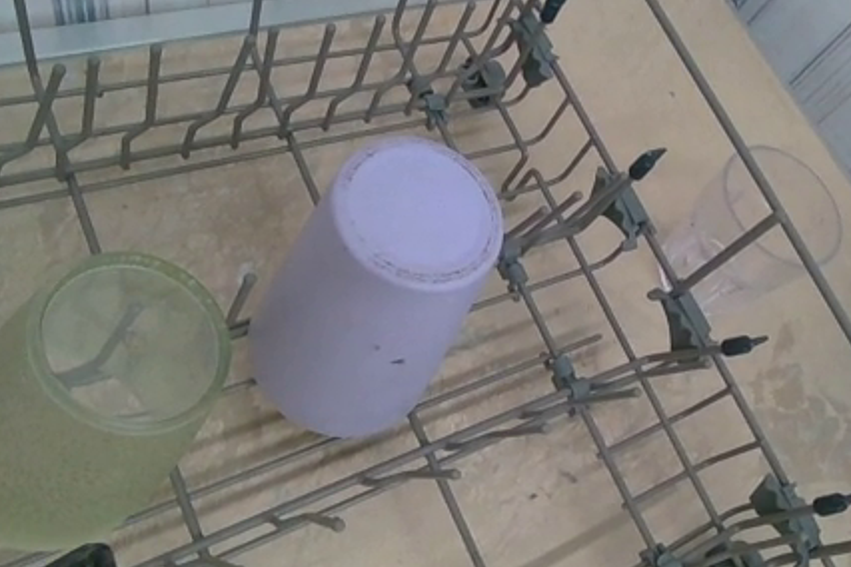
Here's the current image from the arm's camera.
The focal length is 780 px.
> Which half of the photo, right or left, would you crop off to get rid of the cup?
Left
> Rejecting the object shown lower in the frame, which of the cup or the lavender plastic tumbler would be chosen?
The lavender plastic tumbler
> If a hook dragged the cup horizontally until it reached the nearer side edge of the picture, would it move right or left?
Left
